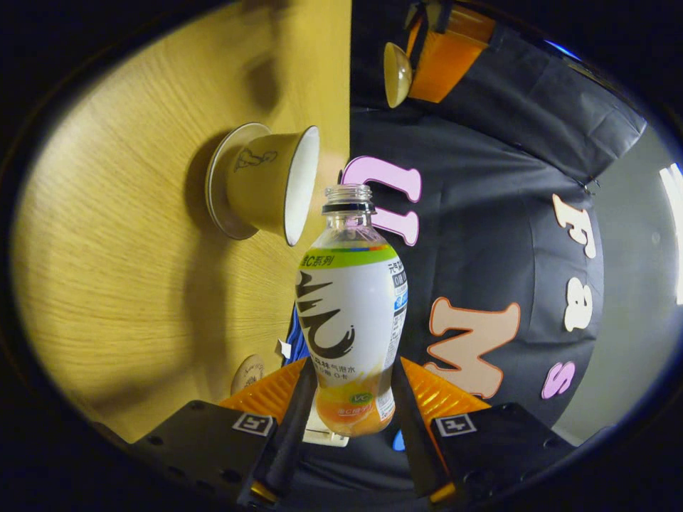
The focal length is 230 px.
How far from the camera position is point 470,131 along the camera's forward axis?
2.170 ft

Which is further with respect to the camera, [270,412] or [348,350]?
[348,350]

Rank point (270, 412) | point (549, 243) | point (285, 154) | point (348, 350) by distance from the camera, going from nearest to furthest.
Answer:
point (270, 412), point (348, 350), point (285, 154), point (549, 243)

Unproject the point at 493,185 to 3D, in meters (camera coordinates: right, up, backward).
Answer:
(0.521, 0.283, -0.634)

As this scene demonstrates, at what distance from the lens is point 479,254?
631mm

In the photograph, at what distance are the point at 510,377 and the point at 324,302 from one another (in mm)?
895

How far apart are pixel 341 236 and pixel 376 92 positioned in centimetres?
89.3

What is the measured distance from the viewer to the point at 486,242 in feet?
2.064

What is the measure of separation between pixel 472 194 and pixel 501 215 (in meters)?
0.129

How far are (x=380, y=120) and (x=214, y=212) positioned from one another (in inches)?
32.90

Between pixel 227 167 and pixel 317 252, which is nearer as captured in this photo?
pixel 317 252

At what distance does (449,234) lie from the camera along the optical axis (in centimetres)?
65.5

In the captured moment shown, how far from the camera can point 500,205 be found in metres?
0.624

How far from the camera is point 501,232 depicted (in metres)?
0.620

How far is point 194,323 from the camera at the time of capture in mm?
158

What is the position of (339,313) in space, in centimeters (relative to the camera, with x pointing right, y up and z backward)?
(-0.1, -3.1, -10.4)

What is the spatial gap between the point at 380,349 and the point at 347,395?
4.3cm

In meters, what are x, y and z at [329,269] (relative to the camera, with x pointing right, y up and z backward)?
(-0.005, -0.007, -0.106)

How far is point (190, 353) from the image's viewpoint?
0.485 ft

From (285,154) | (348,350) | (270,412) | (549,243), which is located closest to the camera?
(270,412)

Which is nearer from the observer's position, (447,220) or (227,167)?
(227,167)

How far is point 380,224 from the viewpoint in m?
0.683

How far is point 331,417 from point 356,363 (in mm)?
68
